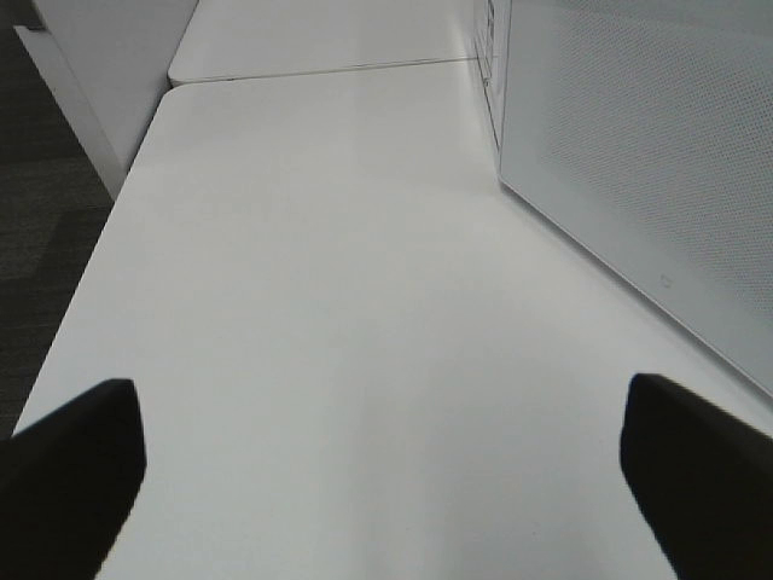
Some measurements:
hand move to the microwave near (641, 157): Right 16cm / up 0cm / forward 27cm
